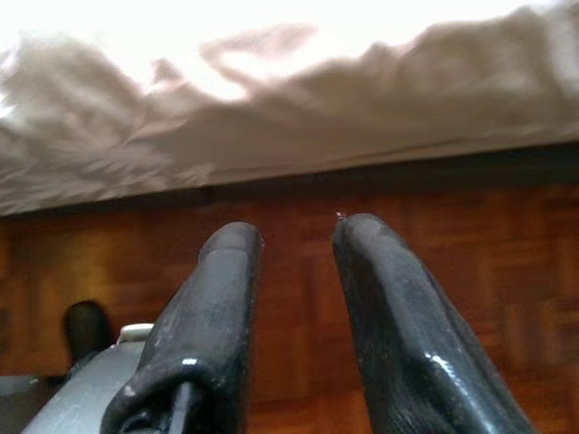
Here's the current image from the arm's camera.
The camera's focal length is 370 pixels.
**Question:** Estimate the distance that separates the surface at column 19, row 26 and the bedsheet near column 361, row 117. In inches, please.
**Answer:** 10.7 inches

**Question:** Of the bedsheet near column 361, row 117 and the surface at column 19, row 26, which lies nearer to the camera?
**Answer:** the surface at column 19, row 26

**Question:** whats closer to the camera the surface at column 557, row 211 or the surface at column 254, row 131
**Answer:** the surface at column 254, row 131

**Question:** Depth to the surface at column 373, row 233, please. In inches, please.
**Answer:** 3.2 inches

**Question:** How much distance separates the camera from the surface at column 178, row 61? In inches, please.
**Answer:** 10.4 inches

